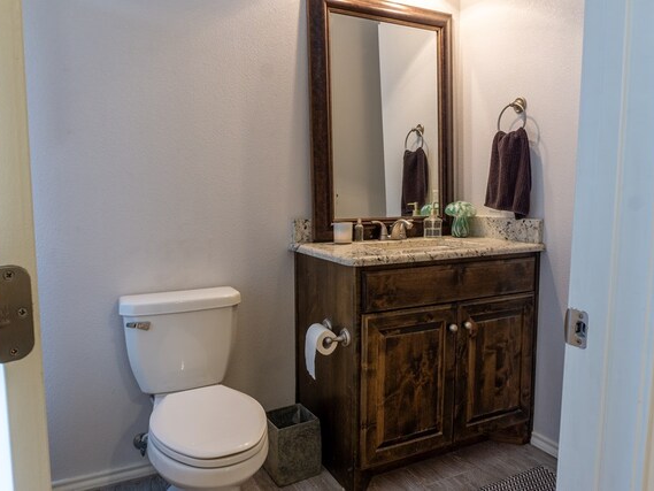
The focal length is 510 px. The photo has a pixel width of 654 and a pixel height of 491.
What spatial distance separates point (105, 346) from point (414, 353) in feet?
3.99

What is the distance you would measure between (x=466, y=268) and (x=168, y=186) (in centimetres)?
125

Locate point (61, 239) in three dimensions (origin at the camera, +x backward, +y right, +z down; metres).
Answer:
(-1.91, -0.99, -0.02)

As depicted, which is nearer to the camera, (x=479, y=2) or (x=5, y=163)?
(x=5, y=163)

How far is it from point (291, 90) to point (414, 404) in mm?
1429

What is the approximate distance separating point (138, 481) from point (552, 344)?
1850mm

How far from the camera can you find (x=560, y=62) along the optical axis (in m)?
2.13

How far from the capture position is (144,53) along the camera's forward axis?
198 centimetres

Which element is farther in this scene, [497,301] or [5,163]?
[497,301]

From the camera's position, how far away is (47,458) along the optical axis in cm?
51

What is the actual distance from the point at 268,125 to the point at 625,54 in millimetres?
1751

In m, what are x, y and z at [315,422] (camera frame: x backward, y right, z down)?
(-2.08, -0.05, 0.72)

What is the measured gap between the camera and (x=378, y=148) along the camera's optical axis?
2.44 m

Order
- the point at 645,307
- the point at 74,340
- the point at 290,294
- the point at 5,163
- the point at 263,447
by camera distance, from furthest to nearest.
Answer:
the point at 290,294, the point at 74,340, the point at 263,447, the point at 645,307, the point at 5,163

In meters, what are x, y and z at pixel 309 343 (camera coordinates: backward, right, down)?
(-1.98, -0.07, 0.38)

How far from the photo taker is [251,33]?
7.07 feet

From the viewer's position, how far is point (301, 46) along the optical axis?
226 cm

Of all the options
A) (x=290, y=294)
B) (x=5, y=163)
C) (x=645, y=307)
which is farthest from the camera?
(x=290, y=294)

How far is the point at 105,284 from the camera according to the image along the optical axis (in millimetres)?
1991

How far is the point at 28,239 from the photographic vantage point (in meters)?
0.49

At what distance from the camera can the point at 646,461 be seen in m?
0.63

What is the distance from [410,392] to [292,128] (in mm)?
1232
